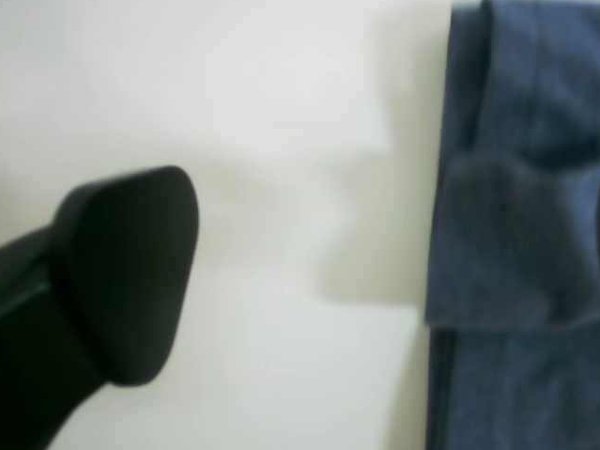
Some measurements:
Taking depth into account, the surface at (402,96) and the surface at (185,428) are 149 mm apart.
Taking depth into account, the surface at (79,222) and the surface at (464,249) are 132 mm apart.
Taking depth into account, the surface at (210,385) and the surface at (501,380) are 108 mm apart.
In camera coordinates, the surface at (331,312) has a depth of 191 mm.
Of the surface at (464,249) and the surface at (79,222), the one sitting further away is the surface at (464,249).
